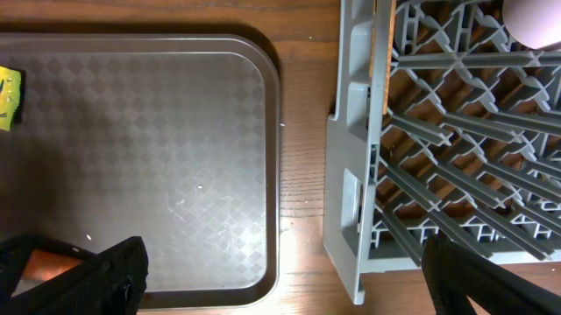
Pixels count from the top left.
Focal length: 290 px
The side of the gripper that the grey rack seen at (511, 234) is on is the right.
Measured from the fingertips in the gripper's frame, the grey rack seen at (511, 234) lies 22.7 cm to the right, 11.3 cm down and 14.8 cm forward.
